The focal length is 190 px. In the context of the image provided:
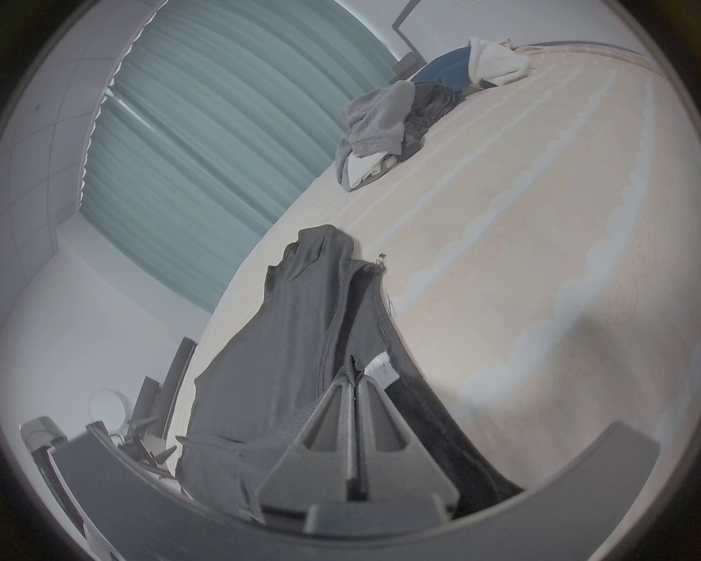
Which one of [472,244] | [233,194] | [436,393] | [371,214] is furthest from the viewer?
[233,194]

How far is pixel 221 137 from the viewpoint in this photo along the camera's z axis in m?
1.096

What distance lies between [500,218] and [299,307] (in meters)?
0.209

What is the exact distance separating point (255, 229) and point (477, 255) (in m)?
1.852

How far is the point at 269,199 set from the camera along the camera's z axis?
4.830ft

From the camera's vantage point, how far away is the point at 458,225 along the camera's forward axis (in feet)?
0.419

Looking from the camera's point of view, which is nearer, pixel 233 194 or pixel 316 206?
pixel 316 206

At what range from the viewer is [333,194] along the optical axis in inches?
17.93

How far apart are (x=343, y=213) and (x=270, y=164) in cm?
142.4

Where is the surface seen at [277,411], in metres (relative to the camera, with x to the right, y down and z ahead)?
(-0.065, 0.116, 0.141)

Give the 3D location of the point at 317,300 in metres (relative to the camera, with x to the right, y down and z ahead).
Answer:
(-0.034, 0.020, 0.193)

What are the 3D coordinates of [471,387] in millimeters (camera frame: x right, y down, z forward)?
(55, 49, 70)

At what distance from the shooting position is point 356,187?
0.336 meters

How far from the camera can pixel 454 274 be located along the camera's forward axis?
11.0cm

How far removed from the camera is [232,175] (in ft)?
4.275

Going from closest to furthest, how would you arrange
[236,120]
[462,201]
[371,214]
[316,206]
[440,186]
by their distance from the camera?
[462,201], [440,186], [371,214], [316,206], [236,120]

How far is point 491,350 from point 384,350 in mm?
61

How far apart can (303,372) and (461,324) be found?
0.406 ft

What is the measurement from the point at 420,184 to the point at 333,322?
0.177 metres

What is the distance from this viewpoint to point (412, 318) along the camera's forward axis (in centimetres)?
11.6

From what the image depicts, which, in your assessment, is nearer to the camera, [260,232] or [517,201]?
[517,201]

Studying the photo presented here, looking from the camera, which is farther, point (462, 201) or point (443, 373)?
point (462, 201)

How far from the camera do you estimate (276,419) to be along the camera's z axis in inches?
5.30
